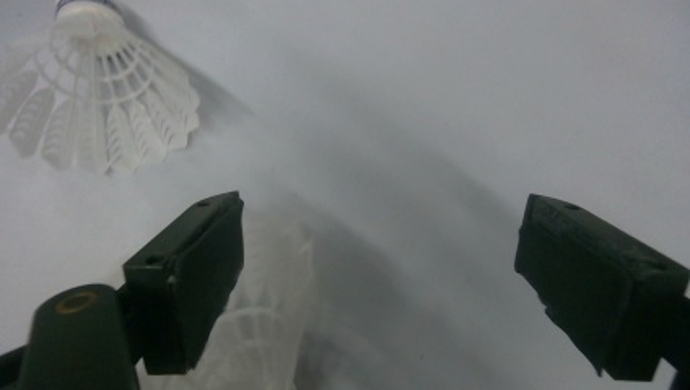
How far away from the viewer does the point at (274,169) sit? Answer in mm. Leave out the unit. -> 159
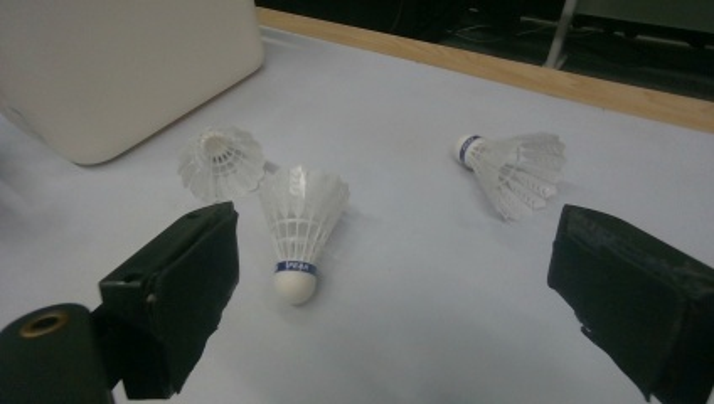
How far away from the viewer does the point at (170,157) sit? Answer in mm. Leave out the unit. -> 343
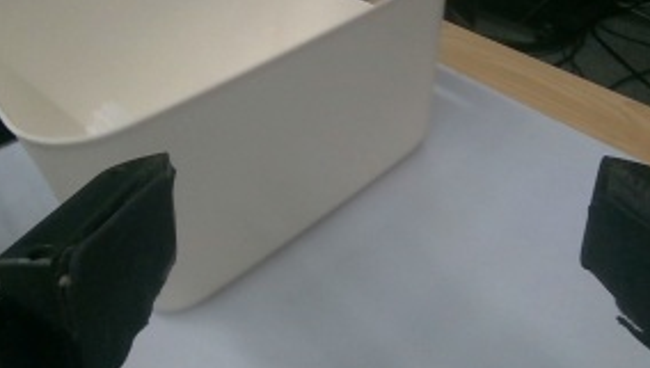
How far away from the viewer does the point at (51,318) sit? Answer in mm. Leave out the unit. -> 63
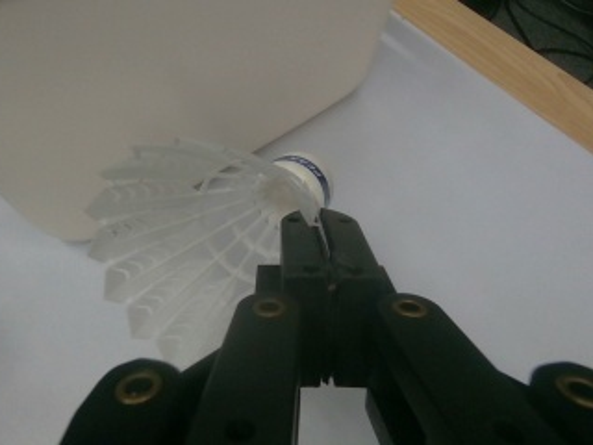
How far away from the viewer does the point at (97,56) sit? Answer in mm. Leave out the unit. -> 129
